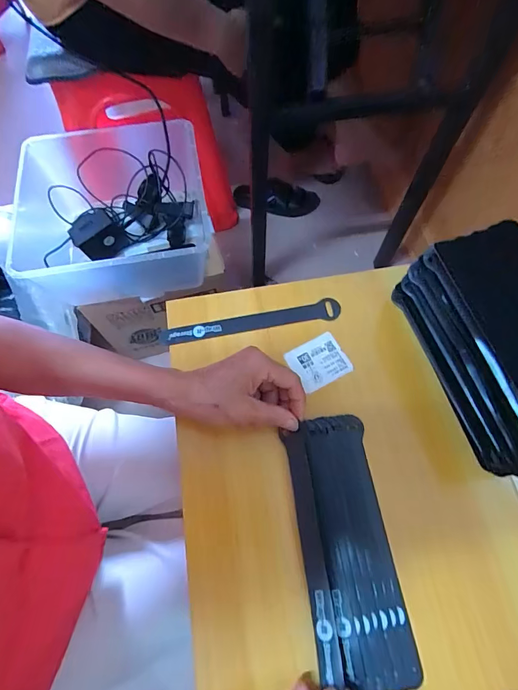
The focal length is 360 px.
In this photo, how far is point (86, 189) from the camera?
2.309 feet

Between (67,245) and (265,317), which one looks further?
(67,245)

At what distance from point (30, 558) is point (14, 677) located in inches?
3.05

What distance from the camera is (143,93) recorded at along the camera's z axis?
680mm

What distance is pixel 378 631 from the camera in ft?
0.98

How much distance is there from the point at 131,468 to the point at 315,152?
3.413 ft

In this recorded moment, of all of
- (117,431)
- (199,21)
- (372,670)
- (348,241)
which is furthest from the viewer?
(348,241)

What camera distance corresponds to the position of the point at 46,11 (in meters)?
0.56

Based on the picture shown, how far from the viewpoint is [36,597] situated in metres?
0.31

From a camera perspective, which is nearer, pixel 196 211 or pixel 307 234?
pixel 196 211

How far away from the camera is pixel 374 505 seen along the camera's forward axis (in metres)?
0.34

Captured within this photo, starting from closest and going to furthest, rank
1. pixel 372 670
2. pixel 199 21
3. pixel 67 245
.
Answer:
pixel 372 670 → pixel 199 21 → pixel 67 245

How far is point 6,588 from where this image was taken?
0.27 metres

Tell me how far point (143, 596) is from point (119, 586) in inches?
1.13

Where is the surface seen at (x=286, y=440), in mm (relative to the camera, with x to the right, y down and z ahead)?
(25, 88, 349)

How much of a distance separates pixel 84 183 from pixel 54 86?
196 millimetres

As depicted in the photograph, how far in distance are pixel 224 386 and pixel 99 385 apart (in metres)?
0.11

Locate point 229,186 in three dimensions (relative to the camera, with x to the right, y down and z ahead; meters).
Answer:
(-0.099, -0.522, 1.155)

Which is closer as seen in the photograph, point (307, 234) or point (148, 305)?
point (148, 305)

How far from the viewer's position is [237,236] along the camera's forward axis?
3.740 ft

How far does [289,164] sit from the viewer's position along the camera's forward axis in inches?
44.32

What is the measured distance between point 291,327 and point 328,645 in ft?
0.89

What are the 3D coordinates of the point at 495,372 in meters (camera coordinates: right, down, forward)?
(0.199, 0.021, 0.314)
